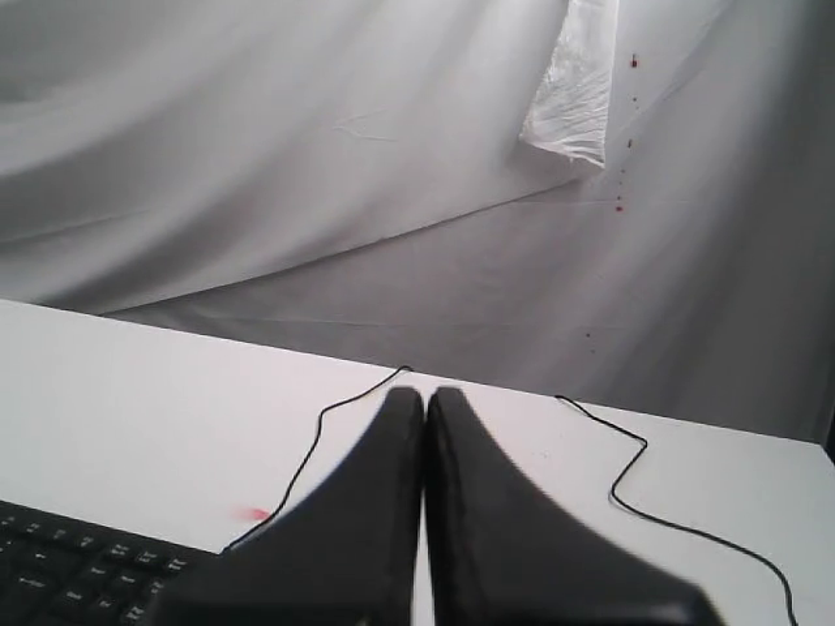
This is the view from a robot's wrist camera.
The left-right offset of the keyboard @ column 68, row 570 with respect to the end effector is 0.20 meters to the left.
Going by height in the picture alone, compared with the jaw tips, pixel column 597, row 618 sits lower.
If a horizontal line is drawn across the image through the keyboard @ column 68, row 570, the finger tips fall above it.
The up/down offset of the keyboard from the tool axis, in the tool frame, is 0.21 meters down.
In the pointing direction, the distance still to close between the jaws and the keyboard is 0.20 meters.
